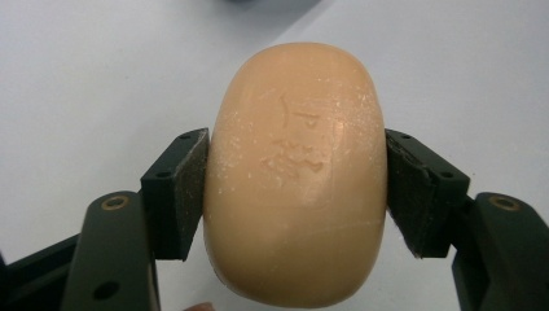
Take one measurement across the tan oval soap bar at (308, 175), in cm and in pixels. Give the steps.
Physical size ≈ 5.4 cm
Edges: (207, 175), (386, 175)
Apparent size = 386 - 207 = 179 px
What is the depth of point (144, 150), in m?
0.182
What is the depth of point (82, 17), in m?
0.205
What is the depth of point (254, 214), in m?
0.074
